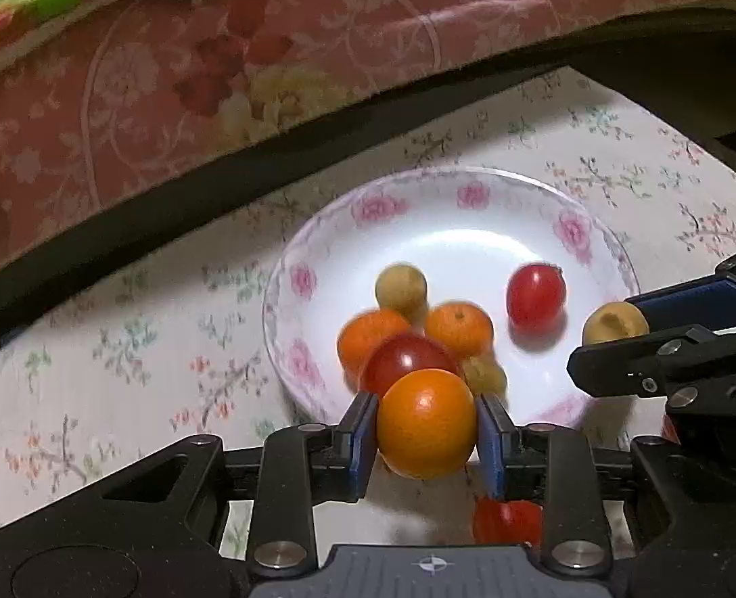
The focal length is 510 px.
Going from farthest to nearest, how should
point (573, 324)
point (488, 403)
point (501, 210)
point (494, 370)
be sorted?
point (501, 210)
point (573, 324)
point (494, 370)
point (488, 403)

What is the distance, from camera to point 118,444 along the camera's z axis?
241mm

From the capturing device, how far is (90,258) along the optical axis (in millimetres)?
314

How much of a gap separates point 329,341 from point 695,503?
0.672 ft

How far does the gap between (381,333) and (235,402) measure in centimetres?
8.7

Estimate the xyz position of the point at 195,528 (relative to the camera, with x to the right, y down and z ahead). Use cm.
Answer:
(-2.9, 3.7, 7.3)

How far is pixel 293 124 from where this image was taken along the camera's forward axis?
31.5 cm

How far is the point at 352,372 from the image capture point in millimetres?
225

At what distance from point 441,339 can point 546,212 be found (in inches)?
4.23

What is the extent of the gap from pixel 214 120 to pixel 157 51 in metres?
0.060

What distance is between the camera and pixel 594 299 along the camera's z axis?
0.240m

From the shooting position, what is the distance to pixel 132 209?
0.309 m

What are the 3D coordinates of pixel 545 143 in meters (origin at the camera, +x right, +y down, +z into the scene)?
(0.133, -0.119, 0.356)

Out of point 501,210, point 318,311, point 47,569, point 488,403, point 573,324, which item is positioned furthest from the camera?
point 501,210

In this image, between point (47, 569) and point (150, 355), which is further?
point (150, 355)

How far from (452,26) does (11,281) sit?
1.171 ft

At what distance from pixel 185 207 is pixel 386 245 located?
0.467ft

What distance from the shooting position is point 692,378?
0.341 ft

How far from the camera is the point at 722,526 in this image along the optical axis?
0.180 feet

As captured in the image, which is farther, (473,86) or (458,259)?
(473,86)

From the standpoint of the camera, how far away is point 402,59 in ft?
1.033

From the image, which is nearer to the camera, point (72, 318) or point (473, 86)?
point (72, 318)

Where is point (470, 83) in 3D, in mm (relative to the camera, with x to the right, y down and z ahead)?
(72, -158, 343)
